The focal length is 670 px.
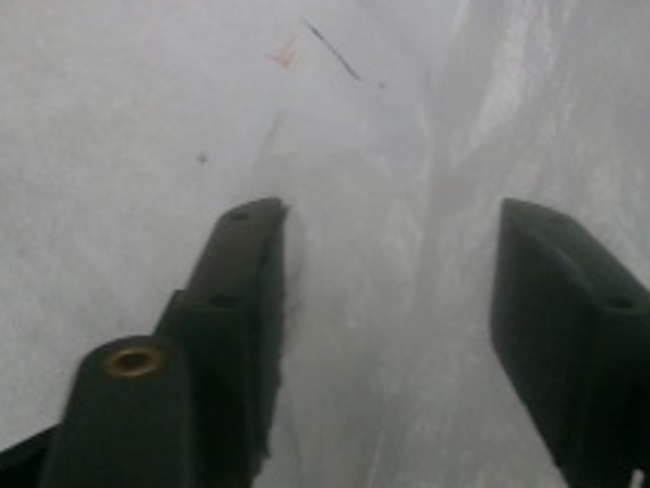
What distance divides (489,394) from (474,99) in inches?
2.98

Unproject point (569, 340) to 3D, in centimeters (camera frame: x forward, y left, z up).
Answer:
(7.6, -2.8, -1.1)

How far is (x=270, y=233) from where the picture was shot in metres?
0.091

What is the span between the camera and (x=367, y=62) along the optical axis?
166 millimetres

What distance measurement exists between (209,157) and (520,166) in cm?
6.8

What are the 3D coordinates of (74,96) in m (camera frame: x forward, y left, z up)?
(0.152, 0.057, 0.034)

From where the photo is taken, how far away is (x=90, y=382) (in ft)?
0.217

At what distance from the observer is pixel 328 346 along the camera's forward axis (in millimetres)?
125

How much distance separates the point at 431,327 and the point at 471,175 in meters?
0.037

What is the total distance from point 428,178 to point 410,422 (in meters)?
0.053

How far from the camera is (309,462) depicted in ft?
0.374

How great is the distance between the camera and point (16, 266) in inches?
5.06

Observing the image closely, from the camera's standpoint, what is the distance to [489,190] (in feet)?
0.452

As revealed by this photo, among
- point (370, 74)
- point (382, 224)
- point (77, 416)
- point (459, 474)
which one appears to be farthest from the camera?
point (370, 74)

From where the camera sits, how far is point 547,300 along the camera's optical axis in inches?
3.16

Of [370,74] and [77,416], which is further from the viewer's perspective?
[370,74]

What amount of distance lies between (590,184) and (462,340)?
47mm

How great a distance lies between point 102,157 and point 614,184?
4.33 inches

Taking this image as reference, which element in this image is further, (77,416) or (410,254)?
(410,254)

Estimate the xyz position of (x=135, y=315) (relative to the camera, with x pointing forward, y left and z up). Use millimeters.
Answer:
(125, 35, -13)

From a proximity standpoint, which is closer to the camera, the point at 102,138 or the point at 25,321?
the point at 25,321

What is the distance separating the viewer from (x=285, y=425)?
11.7 cm

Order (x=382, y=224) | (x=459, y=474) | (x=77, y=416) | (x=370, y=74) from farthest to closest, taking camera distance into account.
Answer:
1. (x=370, y=74)
2. (x=382, y=224)
3. (x=459, y=474)
4. (x=77, y=416)
